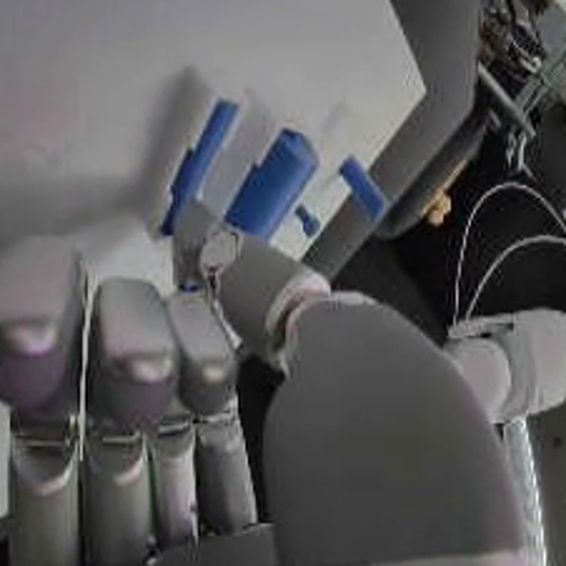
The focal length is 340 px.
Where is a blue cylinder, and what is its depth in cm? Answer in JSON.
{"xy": [269, 184], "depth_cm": 13.9}
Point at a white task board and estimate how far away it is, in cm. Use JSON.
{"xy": [13, 13], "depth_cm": 4.9}
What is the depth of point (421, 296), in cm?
287.8
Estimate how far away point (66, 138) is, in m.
0.08
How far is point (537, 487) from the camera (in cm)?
195.8
